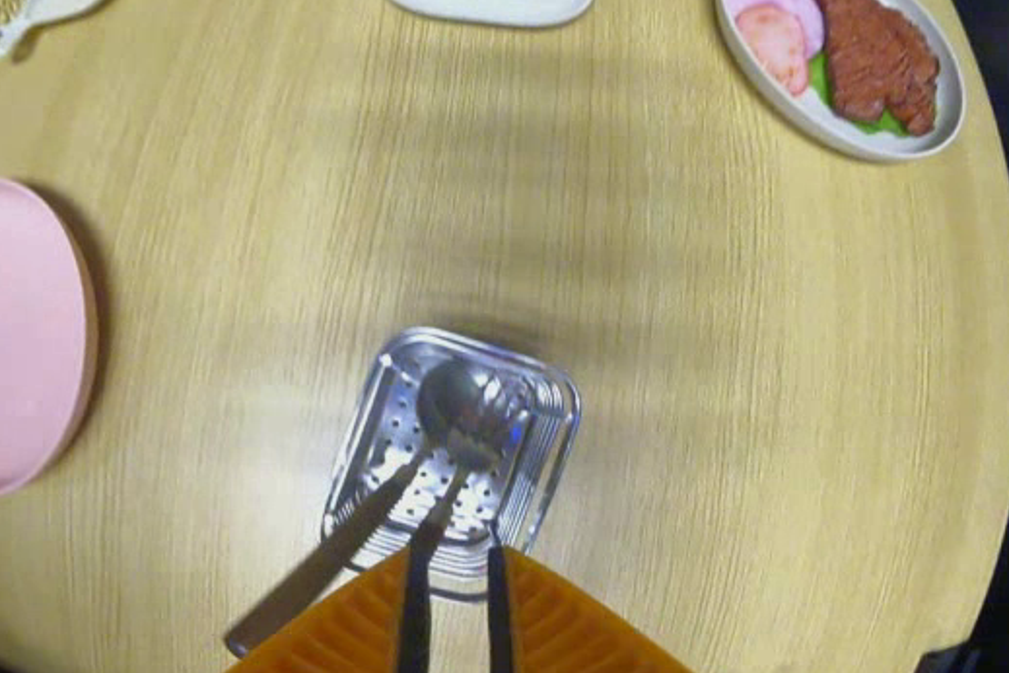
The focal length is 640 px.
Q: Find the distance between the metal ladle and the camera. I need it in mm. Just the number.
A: 291
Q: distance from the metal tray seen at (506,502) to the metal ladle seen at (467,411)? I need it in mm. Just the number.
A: 55
